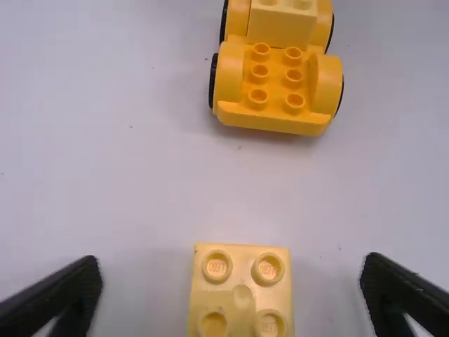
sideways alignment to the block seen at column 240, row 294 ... 0.1 inches right.
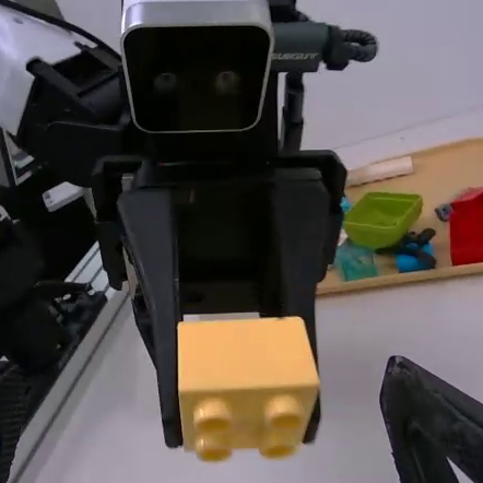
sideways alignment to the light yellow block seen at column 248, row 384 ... 0.4 inches right.
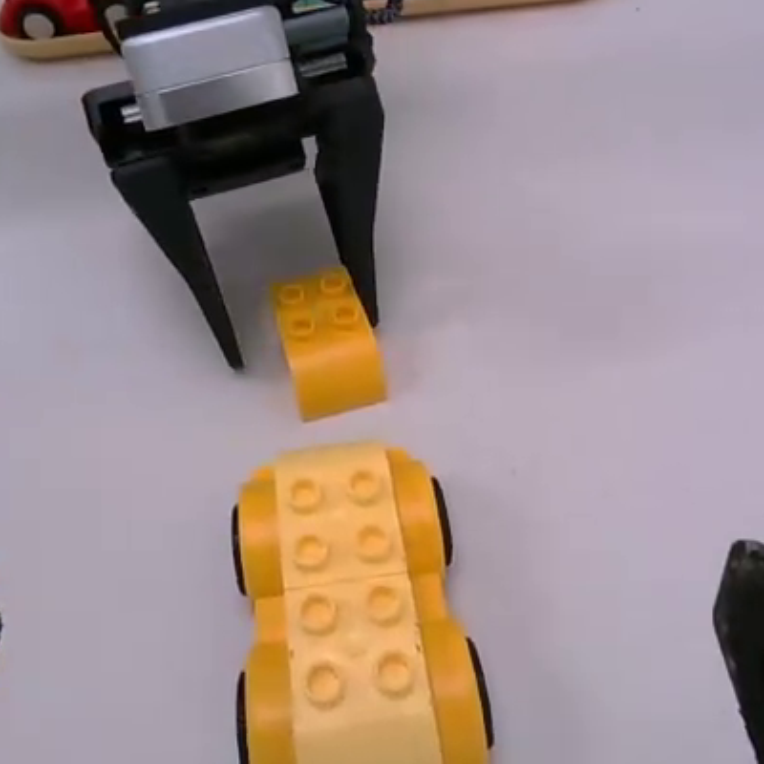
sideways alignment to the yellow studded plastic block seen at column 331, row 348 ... 0.3 inches left.
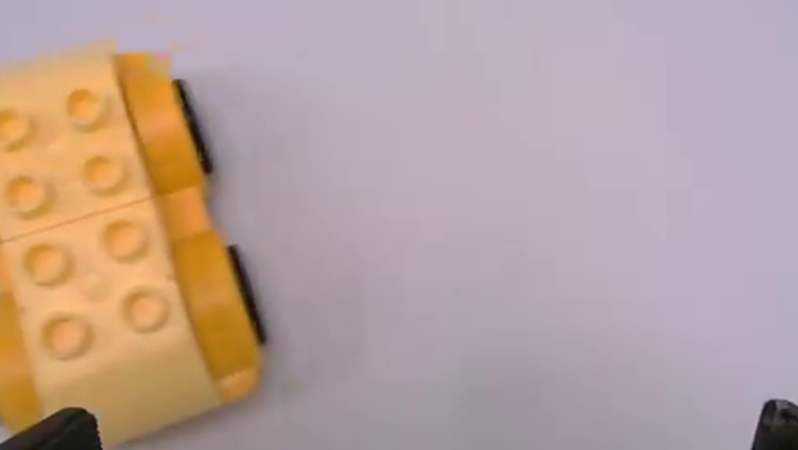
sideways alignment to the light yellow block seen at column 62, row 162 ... 3.2 inches left.
